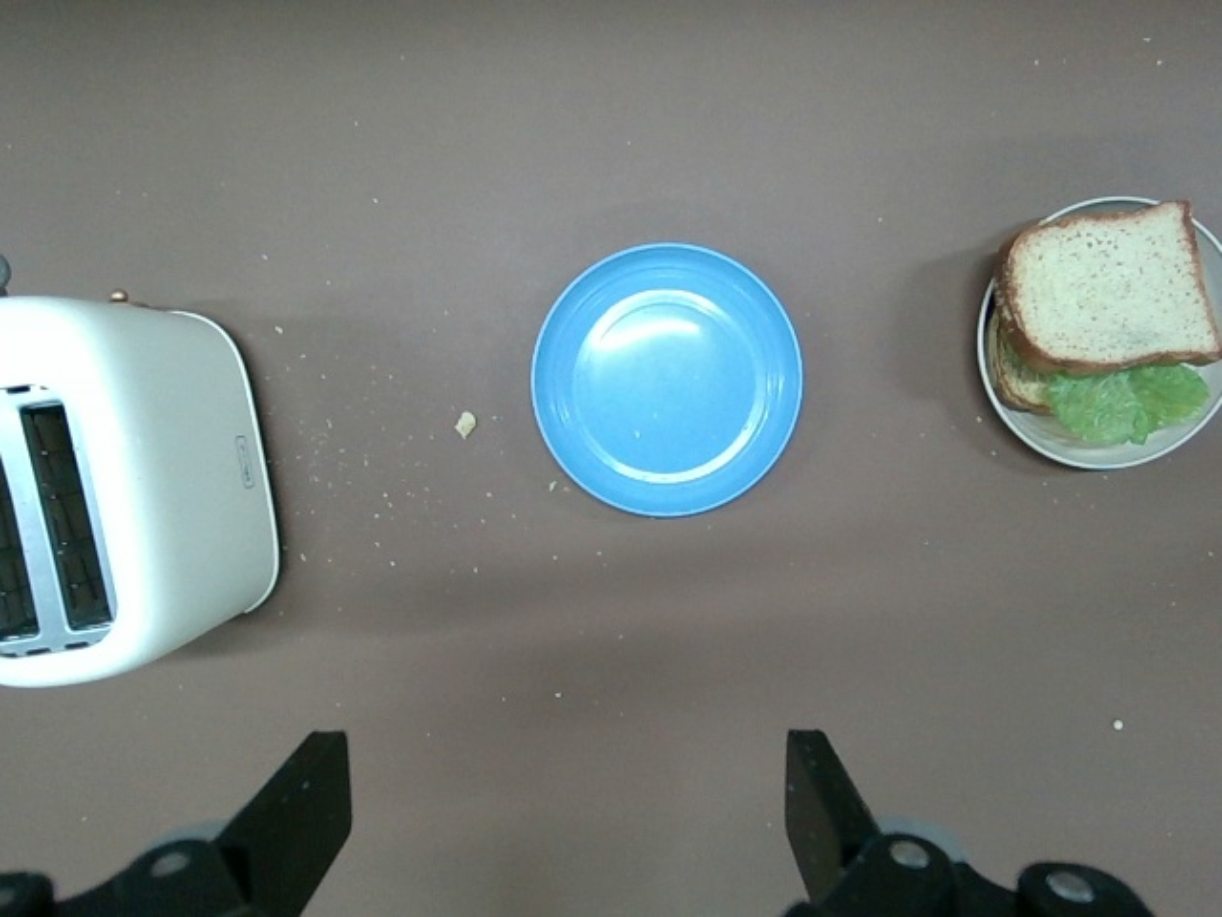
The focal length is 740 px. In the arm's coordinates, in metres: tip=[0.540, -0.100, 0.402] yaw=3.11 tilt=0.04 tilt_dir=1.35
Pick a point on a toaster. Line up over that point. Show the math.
Toaster: pixel (138, 516)
Where the gripper would land: (608, 480)
Error right in the picture ≈ -0.262 m
Error up in the picture ≈ 0.006 m (measured parallel to the ground, though from here the point appears below the landing spot)
Picture right, in the arm's axes = (cos(yaw), sin(yaw)) = (cos(3.11), sin(3.11)) = (-1.000, 0.032)
Picture up, in the arm's axes = (-sin(yaw), cos(yaw)) = (-0.032, -1.000)
Move = error right · picture right + error up · picture up = -0.262 · (-1.000, 0.032) + 0.006 · (-0.032, -1.000) = (0.262, -0.014) m
New position = tip + move = (0.540, -0.100) + (0.262, -0.014) = (0.802, -0.114) m
Distance to move = √(0.262² + (-0.014)²) = 0.262 m
Lined up already (within 0.02 m)? 0.262 ≥ 0.02, so no
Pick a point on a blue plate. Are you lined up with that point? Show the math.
Blue plate: pixel (669, 358)
Where the gripper would land: (608, 480)
Error right in the picture ≈ 0.047 m
Error up in the picture ≈ 0.091 m
Picture right, in the arm's axes = (cos(yaw), sin(yaw)) = (cos(3.11), sin(3.11)) = (-1.000, 0.032)
Picture up, in the arm's axes = (-sin(yaw), cos(yaw)) = (-0.032, -1.000)
Move = error right · picture right + error up · picture up = 0.047 · (-1.000, 0.032) + 0.091 · (-0.032, -1.000) = (-0.050, -0.089) m
New position = tip + move = (0.540, -0.100) + (-0.050, -0.089) = (0.490, -0.189) m
Distance to move = √((-0.050)² + (-0.089)²) = 0.102 m
Lined up (within 0.02 m)? 0.102 ≥ 0.02, so no
